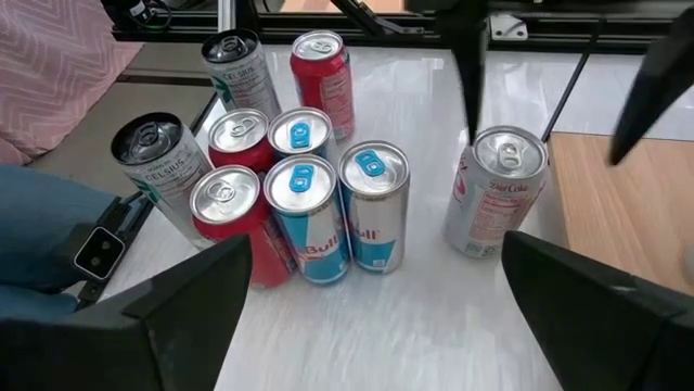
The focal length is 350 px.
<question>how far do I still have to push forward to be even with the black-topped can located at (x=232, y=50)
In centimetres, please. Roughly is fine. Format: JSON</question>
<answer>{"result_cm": 25}</answer>
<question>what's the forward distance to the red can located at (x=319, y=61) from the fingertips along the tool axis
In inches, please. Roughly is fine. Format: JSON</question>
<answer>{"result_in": 11}</answer>
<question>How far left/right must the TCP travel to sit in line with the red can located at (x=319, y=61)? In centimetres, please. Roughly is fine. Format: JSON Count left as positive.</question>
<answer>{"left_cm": 4}</answer>
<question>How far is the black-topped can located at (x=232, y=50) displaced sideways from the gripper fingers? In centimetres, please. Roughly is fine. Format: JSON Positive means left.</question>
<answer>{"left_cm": 11}</answer>
